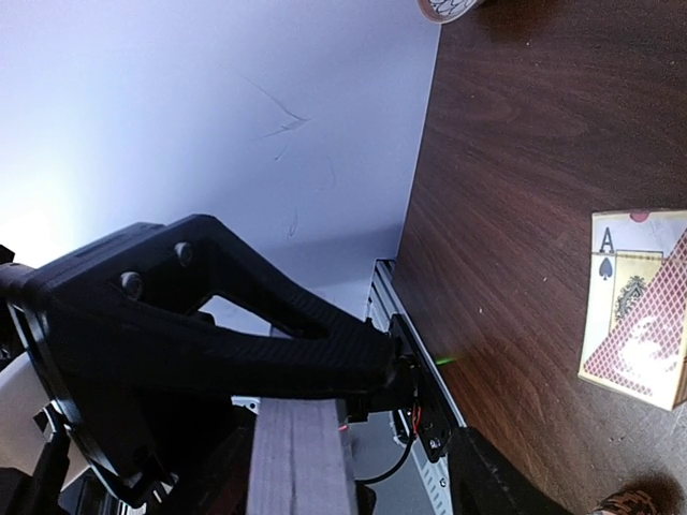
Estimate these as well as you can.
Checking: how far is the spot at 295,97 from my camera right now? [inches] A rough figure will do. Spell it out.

seventeen inches

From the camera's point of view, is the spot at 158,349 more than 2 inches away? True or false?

true

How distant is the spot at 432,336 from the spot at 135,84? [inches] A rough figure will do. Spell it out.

nineteen inches

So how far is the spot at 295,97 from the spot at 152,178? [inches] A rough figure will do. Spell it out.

nine inches

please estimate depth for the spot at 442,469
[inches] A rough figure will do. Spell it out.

thirteen inches

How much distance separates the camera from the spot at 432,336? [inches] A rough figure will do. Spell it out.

sixteen inches

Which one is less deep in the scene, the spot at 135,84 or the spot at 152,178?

the spot at 135,84

